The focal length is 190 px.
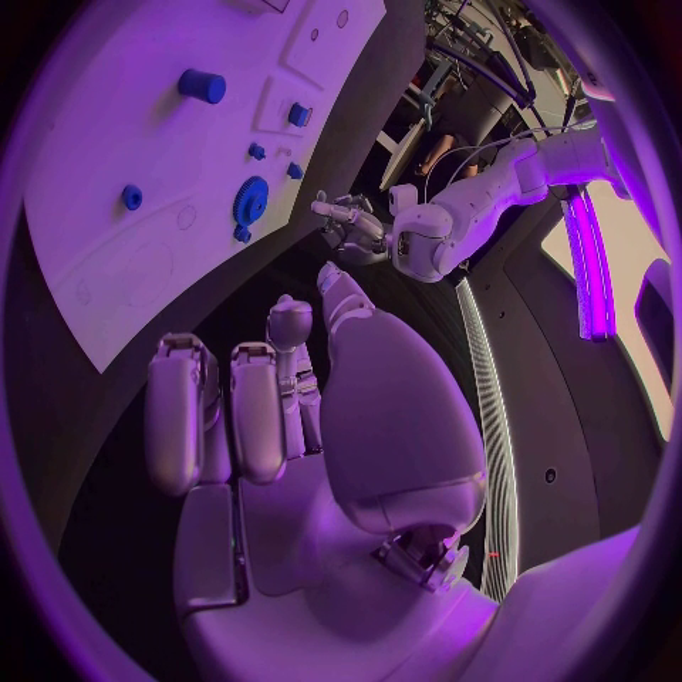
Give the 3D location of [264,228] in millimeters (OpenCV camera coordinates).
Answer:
(-130, -169, 319)

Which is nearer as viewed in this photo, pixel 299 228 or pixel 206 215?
pixel 206 215

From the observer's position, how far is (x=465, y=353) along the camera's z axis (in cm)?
176.9

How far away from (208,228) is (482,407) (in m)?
2.029

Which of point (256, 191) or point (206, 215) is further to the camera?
point (256, 191)

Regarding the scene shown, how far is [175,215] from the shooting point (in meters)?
0.131

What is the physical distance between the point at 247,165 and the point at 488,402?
6.601ft

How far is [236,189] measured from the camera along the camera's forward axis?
0.192 m

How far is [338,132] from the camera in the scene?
0.313 metres

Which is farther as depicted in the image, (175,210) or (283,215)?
(283,215)

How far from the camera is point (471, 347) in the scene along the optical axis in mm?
1918

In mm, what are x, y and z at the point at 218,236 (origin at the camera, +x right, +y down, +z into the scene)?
(-157, -113, 214)

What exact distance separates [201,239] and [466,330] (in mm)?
2673

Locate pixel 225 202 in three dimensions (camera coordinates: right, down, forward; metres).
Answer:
(-0.135, -0.136, 0.188)

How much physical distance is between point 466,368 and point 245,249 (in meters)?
2.011

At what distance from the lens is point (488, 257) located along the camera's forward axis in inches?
92.46

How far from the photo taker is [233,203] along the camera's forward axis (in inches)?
8.03

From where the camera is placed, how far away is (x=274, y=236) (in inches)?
15.75

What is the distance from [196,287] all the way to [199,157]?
168 millimetres

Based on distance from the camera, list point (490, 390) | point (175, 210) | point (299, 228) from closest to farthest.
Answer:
1. point (175, 210)
2. point (299, 228)
3. point (490, 390)

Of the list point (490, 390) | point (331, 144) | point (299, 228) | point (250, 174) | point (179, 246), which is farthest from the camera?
point (490, 390)

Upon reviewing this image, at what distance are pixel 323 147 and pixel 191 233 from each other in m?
0.289

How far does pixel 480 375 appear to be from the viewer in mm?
1604
